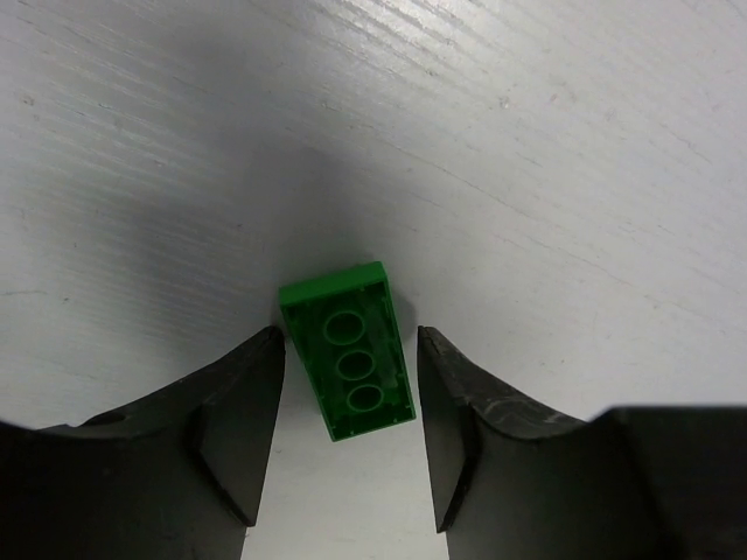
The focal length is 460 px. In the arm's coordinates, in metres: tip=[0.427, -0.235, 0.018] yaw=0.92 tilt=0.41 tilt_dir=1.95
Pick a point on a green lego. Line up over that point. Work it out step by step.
Green lego: at (348, 350)
Spot straight below the gripper: (348, 335)
Offset right in the picture: about -0.001 m
Offset up in the picture: about -0.002 m
Picture right, in the arm's axes = (cos(yaw), sin(yaw)) = (cos(0.92), sin(0.92)) = (0.606, 0.796)
Picture up, in the arm's axes = (-sin(yaw), cos(yaw)) = (-0.796, 0.606)
Move = offset right * picture right + offset up * picture up = -0.001 * (0.606, 0.796) + (-0.002) * (-0.796, 0.606) = (0.001, -0.002) m
Target = tip + move = (0.427, -0.235) + (0.001, -0.002) = (0.428, -0.237) m
Length of the move = sqrt(0.001^2 + (-0.002)^2) = 0.002 m
Lined up before moving (within 0.02 m)? 0.002 < 0.02, so yes
